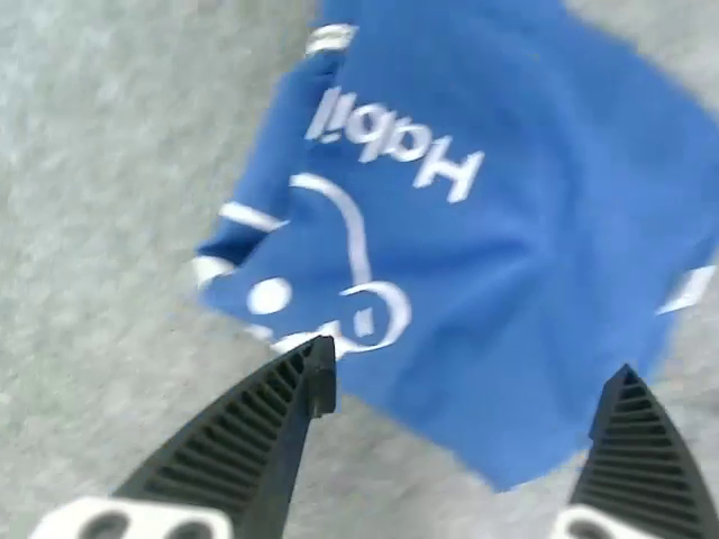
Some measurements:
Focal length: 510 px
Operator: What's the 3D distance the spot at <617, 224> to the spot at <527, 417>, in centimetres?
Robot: roughly 8.7 centimetres
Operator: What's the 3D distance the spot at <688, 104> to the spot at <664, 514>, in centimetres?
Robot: roughly 17.7 centimetres
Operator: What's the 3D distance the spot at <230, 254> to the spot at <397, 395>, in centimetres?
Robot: roughly 9.1 centimetres
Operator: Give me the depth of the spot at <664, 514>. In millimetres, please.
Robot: roughly 78 millimetres
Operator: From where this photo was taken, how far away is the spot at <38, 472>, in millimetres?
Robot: roughly 228 millimetres
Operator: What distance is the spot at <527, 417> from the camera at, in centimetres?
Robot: roughly 21.3 centimetres
